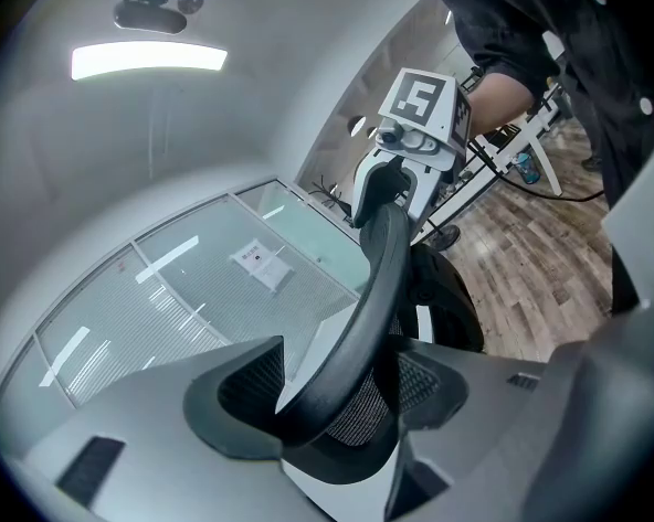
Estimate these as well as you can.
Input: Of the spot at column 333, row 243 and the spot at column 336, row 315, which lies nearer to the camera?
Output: The spot at column 336, row 315.
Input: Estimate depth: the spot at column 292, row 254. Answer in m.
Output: About 1.71m.
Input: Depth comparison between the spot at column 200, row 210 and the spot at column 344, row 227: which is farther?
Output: The spot at column 344, row 227.
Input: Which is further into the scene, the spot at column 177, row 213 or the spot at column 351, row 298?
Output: The spot at column 351, row 298.
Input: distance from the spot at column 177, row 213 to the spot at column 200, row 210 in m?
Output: About 0.23m.
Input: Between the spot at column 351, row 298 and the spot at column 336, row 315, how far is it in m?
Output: About 0.60m.
